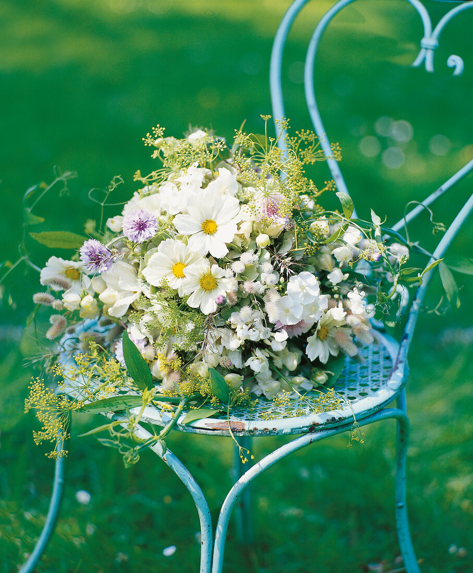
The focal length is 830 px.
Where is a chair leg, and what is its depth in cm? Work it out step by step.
Position in the image: (244, 497)
Edge pixels: (241, 437), (244, 546)
Apparent size = √((244 − 241)² + (546 − 437)²) = 109 px
Physical size ≈ 16.2 cm
Depth = focal length × physical size ÷ apparent size = 830 × 16.2 ÷ 109 = 123.4 cm
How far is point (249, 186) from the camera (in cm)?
93.8
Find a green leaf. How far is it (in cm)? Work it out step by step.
Position in the image: (112, 404)
Edge pixels: (76, 410), (142, 399)
Apparent size = √((142 − 76)² + (410 − 399)²) = 67 px
Physical size ≈ 7.0 cm
Depth = focal length × physical size ÷ apparent size = 830 × 7.0 ÷ 67 = 86.7 cm
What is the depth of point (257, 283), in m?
0.873
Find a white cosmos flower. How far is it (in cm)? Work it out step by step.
Position in the image: (209, 222)
Edge pixels: (198, 252), (220, 194)
Apparent size = √((220 − 198)² + (252 − 194)²) = 62 px
Physical size ≈ 6.6 cm
Depth = focal length × physical size ÷ apparent size = 830 × 6.6 ÷ 62 = 88.4 cm
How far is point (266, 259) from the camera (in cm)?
88.9
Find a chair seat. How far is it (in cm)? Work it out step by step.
Position in the image: (271, 418)
Edge pixels: (71, 395), (401, 387)
Apparent size = √((401 − 71)² + (395 − 387)²) = 330 px
Physical size ≈ 36.6 cm
Depth = focal length × physical size ÷ apparent size = 830 × 36.6 ÷ 330 = 92.1 cm
